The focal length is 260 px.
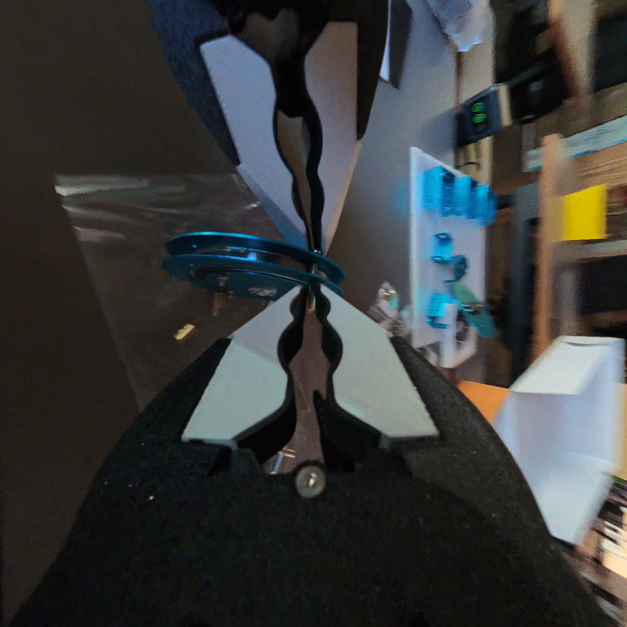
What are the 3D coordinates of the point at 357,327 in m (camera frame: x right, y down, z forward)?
(0.017, 0.005, 0.100)

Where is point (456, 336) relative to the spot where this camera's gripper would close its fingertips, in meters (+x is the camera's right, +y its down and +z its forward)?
(0.275, 0.059, 0.353)

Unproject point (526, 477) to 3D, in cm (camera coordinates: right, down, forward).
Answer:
(46.1, 35.5, 56.8)

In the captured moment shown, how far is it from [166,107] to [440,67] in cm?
48.8

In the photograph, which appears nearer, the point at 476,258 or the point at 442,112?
the point at 442,112

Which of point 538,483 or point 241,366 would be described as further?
point 538,483

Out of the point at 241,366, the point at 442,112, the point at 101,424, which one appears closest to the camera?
the point at 241,366

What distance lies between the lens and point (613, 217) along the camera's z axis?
322.6 centimetres

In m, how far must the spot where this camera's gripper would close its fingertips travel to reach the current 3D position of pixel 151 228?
0.137

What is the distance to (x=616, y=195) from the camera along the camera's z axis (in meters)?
1.833

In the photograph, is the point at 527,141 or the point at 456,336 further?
the point at 527,141

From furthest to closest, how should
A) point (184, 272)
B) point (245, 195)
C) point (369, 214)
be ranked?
point (369, 214)
point (245, 195)
point (184, 272)

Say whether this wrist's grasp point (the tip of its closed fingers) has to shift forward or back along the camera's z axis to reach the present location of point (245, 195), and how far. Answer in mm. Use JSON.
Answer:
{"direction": "forward", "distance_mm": 90}

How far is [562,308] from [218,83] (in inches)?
62.26

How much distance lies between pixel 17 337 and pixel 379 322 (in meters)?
0.343

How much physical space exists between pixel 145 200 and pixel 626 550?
8331 millimetres

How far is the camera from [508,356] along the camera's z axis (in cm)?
113.3

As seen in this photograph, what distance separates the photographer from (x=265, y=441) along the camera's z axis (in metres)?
0.069

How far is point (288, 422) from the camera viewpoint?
0.240 feet

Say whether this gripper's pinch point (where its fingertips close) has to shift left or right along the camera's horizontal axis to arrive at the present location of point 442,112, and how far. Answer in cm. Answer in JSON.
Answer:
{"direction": "right", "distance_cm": 22.6}

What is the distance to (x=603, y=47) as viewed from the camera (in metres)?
1.640

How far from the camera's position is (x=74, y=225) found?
0.170m

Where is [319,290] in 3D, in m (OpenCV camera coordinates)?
(0.003, -0.011, 0.124)

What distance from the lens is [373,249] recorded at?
357mm

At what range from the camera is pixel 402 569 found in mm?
41

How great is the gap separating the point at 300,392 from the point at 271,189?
0.709 ft

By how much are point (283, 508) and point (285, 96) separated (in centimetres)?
16.9
